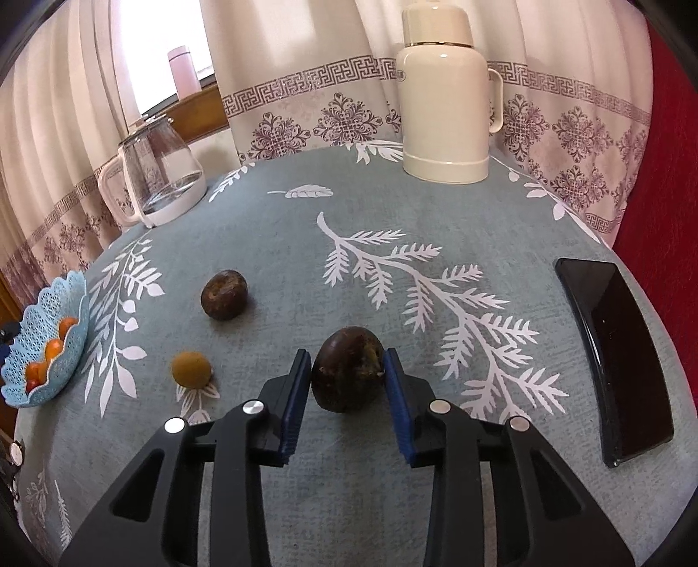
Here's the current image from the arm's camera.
(1) What depth would a depth sensor at the camera report for the spot at pixel [170, 163]?
Solution: 37.8 centimetres
(2) Depth estimate for the spot at pixel [187, 410], please.
Solution: 14.3 centimetres
(3) Is the spot at pixel [326, 312] nearer the camera than the grey leaf-print tablecloth at pixel [436, 210], or is it the reverse?
Solution: the spot at pixel [326, 312]
(4) Find the distance between the spot at pixel [372, 136] and the grey leaf-print tablecloth at pixel [436, 210].
Solution: 34.2 centimetres
